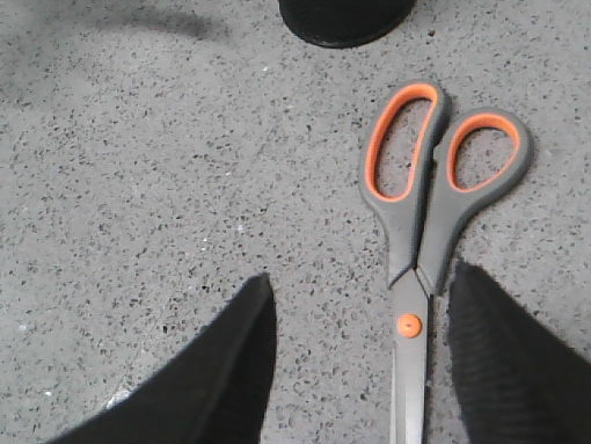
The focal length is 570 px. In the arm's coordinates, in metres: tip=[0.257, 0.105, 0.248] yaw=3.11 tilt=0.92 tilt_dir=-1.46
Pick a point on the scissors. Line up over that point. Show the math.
Scissors: at (424, 219)
Where the gripper would land: (433, 405)
Offset right in the image ≈ 0.005 m
Offset up in the image ≈ 0.076 m
Image right, in the arm's axes = (cos(yaw), sin(yaw)) = (cos(3.11), sin(3.11)) = (-1.000, 0.032)
Image up, in the arm's axes = (-sin(yaw), cos(yaw)) = (-0.032, -1.000)
Move = offset right · image right + offset up · image up = 0.005 · (-1.000, 0.032) + 0.076 · (-0.032, -1.000) = (-0.007, -0.076) m
Goal = tip + move = (0.257, 0.105) + (-0.007, -0.076) = (0.250, 0.029) m
Distance to move = √((-0.007)² + (-0.076)²) = 0.076 m
Already lined up (within 0.02 m)? 0.076 ≥ 0.02, so no
